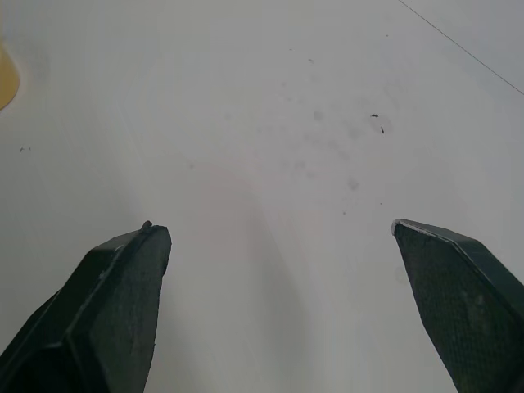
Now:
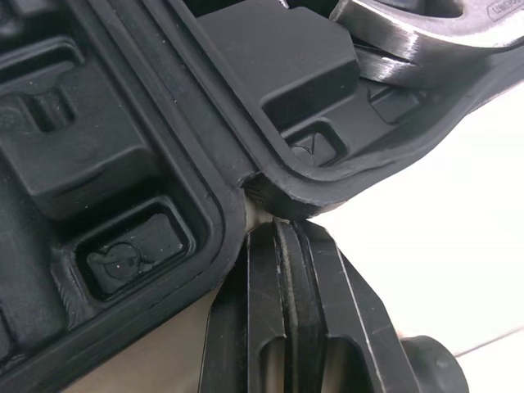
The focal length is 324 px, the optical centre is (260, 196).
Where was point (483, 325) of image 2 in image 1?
out of view
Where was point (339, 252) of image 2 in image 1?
out of view
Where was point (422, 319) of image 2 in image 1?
out of view
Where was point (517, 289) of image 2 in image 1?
out of view
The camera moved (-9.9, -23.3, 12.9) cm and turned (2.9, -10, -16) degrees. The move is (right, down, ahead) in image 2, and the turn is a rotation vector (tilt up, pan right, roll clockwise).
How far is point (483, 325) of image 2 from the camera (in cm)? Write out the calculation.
Same point in image 1: out of view, so can't triangulate
Depth by eye ≈ 11.0 cm
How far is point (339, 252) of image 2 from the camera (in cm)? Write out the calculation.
Same point in image 1: out of view, so can't triangulate
Depth by eye ≈ 7.4 cm
